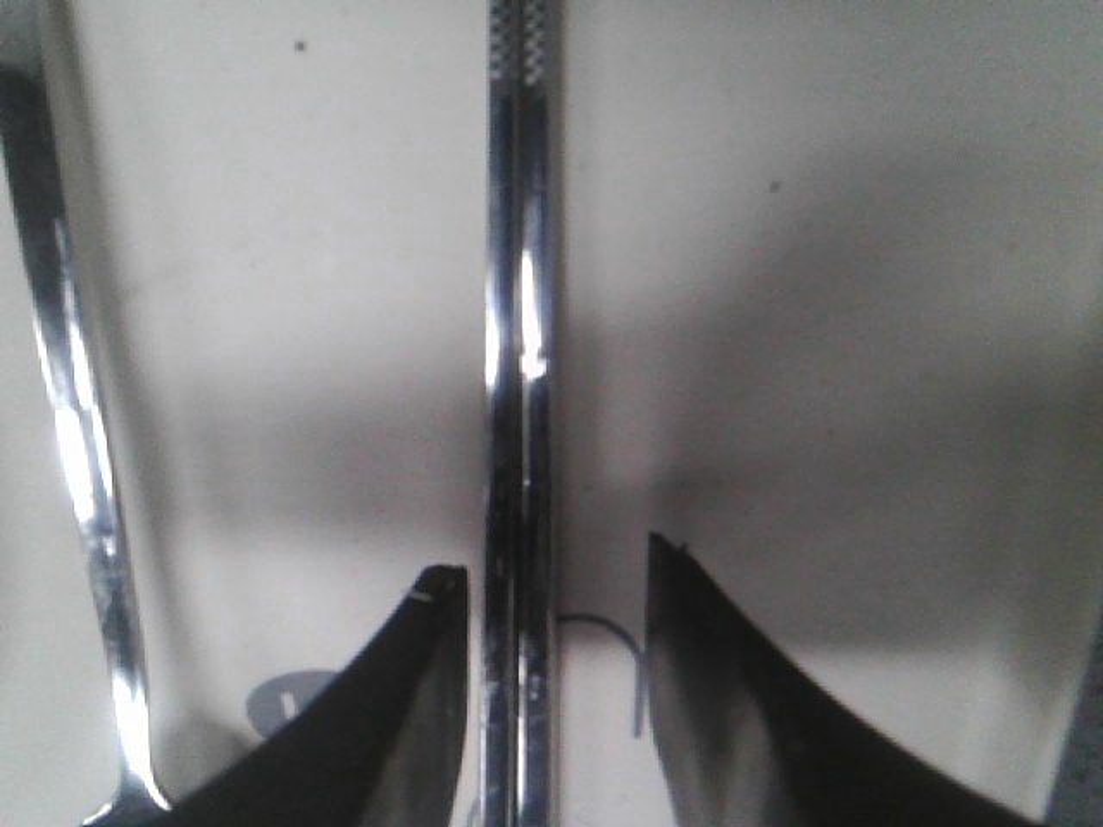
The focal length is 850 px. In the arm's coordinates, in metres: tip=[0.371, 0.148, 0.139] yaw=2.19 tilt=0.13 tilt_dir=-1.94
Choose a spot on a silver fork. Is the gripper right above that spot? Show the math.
Silver fork: pixel (140, 802)
Spot straight below the gripper: (575, 560)
Offset right in the picture ≈ -0.075 m
Offset up in the picture ≈ -0.043 m
Picture right, in the arm's axes = (cos(yaw), sin(yaw)) = (cos(2.19), sin(2.19)) = (-0.580, 0.814)
Picture up, in the arm's axes = (-sin(yaw), cos(yaw)) = (-0.814, -0.580)
Move = offset right × picture right + offset up × picture up = -0.075 × (-0.580, 0.814) + (-0.043) × (-0.814, -0.580) = (0.079, -0.036) m
New position = tip + move = (0.371, 0.148) + (0.079, -0.036) = (0.450, 0.112) m
Distance to move = √(0.079² + (-0.036)²) = 0.087 m
Lined up (within 0.02 m)? 0.087 ≥ 0.02, so no
